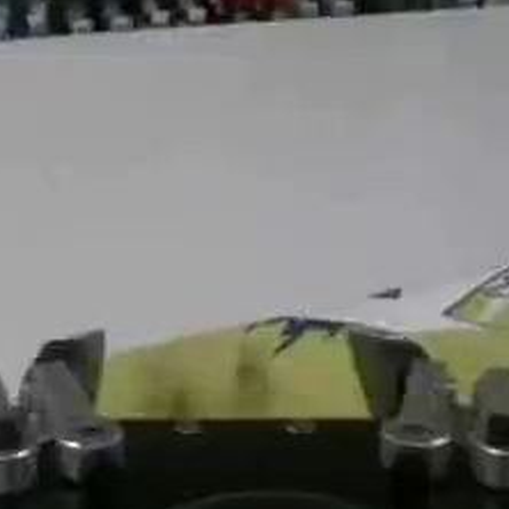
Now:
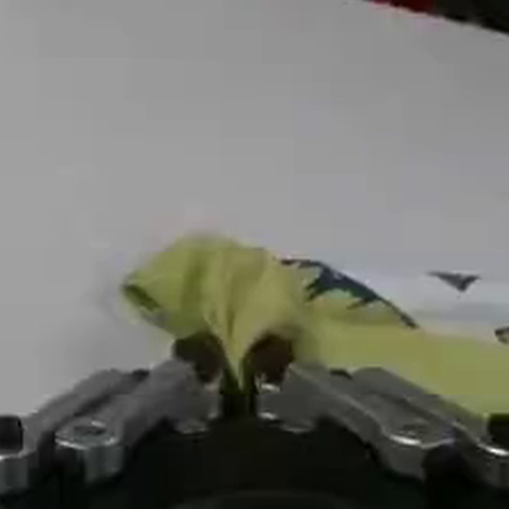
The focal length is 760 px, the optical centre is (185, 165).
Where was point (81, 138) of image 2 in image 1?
[14, 268]
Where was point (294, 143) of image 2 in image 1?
[202, 200]
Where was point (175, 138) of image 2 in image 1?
[97, 236]
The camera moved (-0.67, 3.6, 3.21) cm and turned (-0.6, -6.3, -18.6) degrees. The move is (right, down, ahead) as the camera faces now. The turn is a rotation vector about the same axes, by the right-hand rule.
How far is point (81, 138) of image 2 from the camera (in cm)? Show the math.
Match in image 1: (14, 268)
Lens distortion: small
Corrected for the turn = (14, 268) rotated by (0.6, 6.3, 18.6) degrees = (77, 213)
Shift in y = 213 - 138 = 75 px
Pixels from centre = 213 - 165 = 48 px
Depth = (focal length × move down - pixels from centre × move ahead) / shift = (760 × 3.6 - 48 × 3.21) / 75 = (2736 - 154.08) / 75 = 2581.92 / 75 = 34.4 cm
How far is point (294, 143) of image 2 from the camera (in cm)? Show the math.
Match in image 1: (202, 200)
Lens distortion: small
Corrected for the turn = (202, 200) rotated by (0.6, 6.3, 18.6) degrees = (274, 210)
Shift in y = 210 - 143 = 67 px
Pixels from centre = 210 - 165 = 45 px
Depth = (focal length × move down - pixels from centre × move ahead) / shift = (760 × 3.6 - 45 × 3.21) / 67 = (2736 - 144.45) / 67 = 2591.55 / 67 = 38.7 cm
